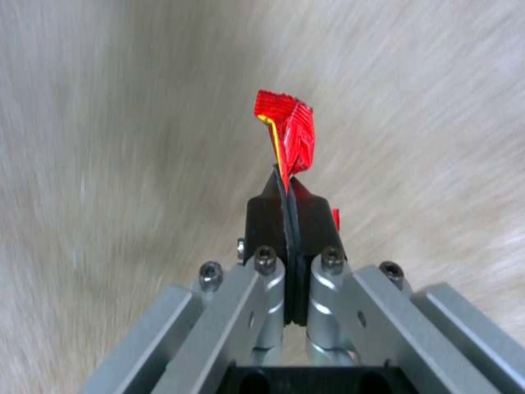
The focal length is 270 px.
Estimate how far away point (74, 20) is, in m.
0.263
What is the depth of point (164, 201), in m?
0.228
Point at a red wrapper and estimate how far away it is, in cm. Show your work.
Pixel: (288, 136)
Opposite edges: (272, 139), (314, 122)
Apparent span = √((314 - 272)² + (139 - 122)²) = 45 px
Actual span ≈ 2.1 cm
Distance from the camera = focal length · actual span / apparent span = 270 · 2.1 / 45 = 12.6 cm
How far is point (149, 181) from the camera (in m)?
0.231
